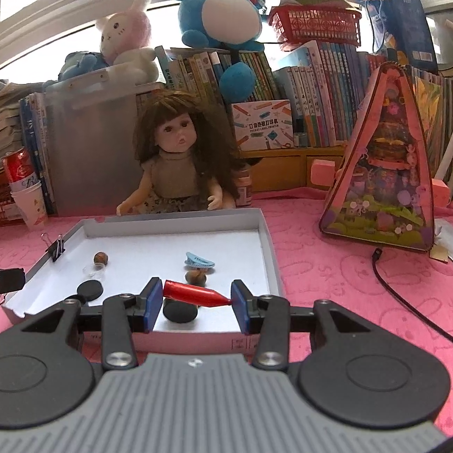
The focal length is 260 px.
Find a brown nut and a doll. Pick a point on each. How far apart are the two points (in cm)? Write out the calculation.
Brown nut: pixel (101, 257), depth: about 33.8 cm
Doll: pixel (184, 151), depth: about 41.8 cm
Difference in the image plane: about 19.8 cm
Depth difference = 41.8 - 33.8 = 8.0 cm
Total distance = sqrt(difference in the image plane^2 + depth difference^2) = sqrt(19.8^2 + 8.0^2) = 21.4 cm
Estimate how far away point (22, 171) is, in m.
0.45
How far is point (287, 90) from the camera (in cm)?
46.0
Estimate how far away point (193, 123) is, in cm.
41.0
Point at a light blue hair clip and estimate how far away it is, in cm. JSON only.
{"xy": [196, 261], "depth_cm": 31.5}
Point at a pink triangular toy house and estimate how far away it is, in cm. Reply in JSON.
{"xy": [379, 200], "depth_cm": 29.0}
